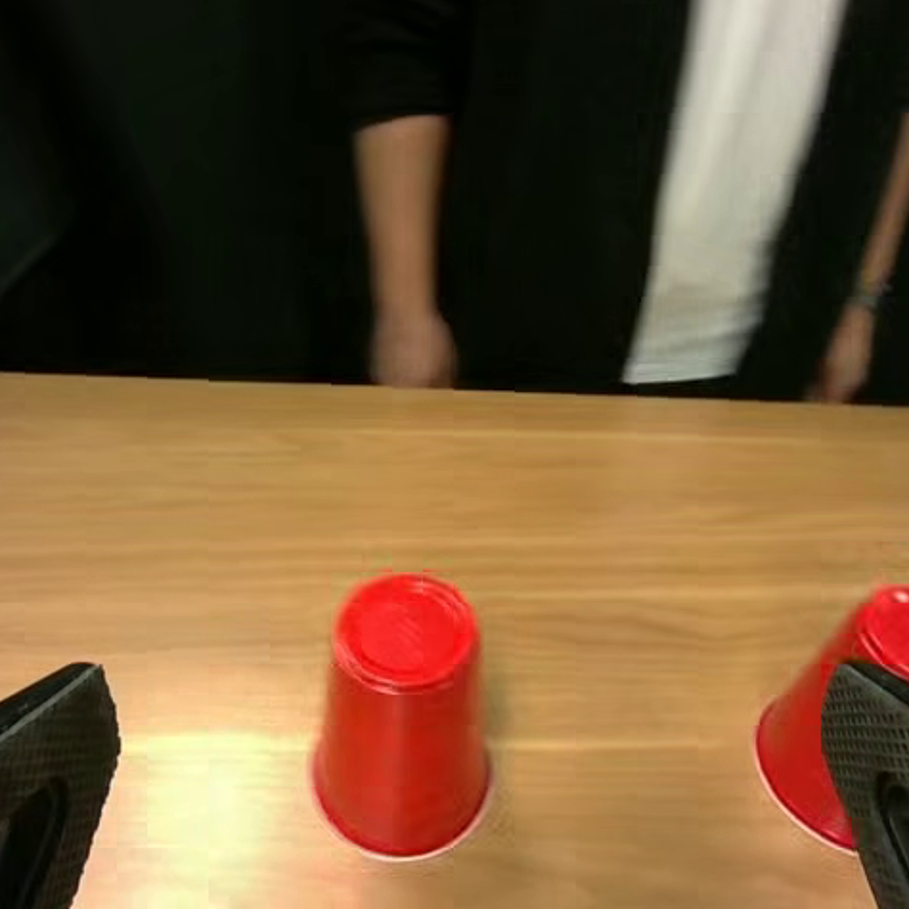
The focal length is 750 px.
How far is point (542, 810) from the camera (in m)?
0.376
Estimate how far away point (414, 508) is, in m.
0.547
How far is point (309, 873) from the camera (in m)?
0.344
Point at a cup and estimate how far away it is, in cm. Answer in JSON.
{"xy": [400, 760], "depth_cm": 32.2}
